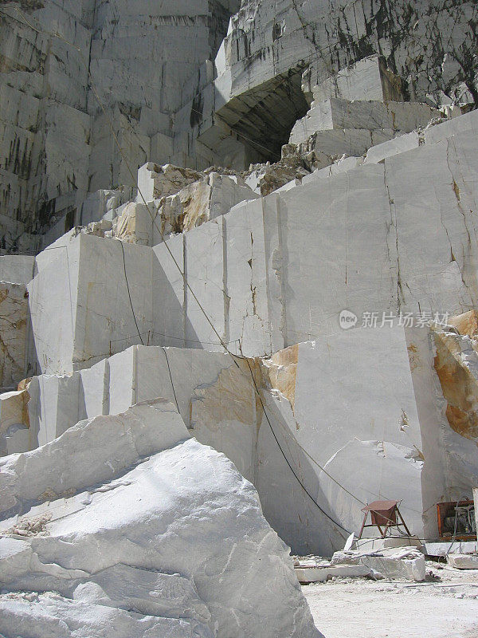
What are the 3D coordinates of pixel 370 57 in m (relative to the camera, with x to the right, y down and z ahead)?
(4.00, -7.96, 18.03)

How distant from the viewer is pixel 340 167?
12547 mm

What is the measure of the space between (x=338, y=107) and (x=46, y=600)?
16.2 meters

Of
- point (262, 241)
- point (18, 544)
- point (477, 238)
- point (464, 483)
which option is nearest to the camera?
point (18, 544)

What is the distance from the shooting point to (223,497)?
2713 mm

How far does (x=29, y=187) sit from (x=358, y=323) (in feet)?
60.8

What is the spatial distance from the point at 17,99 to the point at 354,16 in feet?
44.7

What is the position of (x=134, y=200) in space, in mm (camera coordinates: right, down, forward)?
(-3123, -3527, 17625)

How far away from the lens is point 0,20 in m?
24.5

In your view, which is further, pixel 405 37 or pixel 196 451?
pixel 405 37

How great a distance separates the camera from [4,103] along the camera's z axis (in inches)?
935

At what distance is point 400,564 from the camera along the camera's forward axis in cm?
486

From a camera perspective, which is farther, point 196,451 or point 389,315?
point 389,315

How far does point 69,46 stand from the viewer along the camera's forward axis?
26188 mm

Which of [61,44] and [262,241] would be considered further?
[61,44]

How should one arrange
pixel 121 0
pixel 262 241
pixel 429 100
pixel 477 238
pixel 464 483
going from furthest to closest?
pixel 121 0, pixel 429 100, pixel 262 241, pixel 477 238, pixel 464 483

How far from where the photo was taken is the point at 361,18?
2084 centimetres

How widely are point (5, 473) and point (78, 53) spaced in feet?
90.0

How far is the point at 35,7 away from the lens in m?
26.1

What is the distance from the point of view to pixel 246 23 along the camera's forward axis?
76.1 feet

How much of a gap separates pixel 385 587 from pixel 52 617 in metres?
2.93

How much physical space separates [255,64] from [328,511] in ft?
63.7

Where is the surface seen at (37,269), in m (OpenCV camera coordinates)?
(-5.32, -1.30, 15.63)
